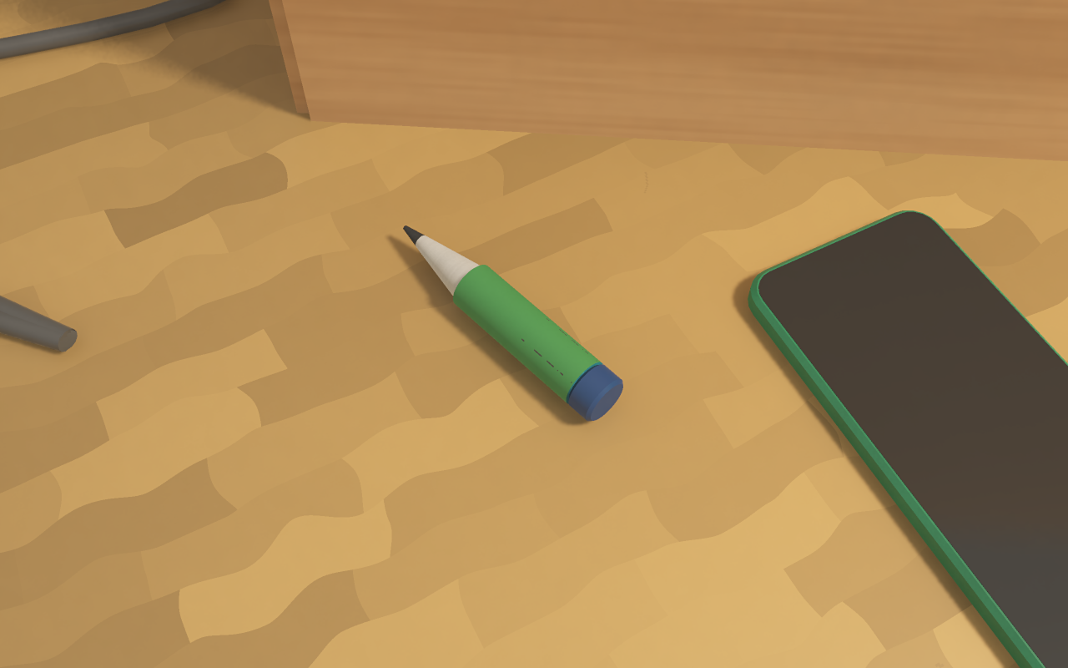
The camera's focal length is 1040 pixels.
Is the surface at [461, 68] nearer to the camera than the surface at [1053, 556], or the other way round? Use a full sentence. Comparing the surface at [1053, 556] and the surface at [461, 68], the smaller distance from the camera belongs to the surface at [1053, 556].
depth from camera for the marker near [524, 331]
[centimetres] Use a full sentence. The distance from the camera to the marker near [524, 331] is 29 centimetres.
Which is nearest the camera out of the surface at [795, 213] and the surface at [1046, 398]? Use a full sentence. Between the surface at [795, 213] and the surface at [1046, 398], the one more in the foreground is the surface at [1046, 398].
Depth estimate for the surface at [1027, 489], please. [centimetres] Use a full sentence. The distance between the lens and the surface at [1027, 489] is 28 centimetres.
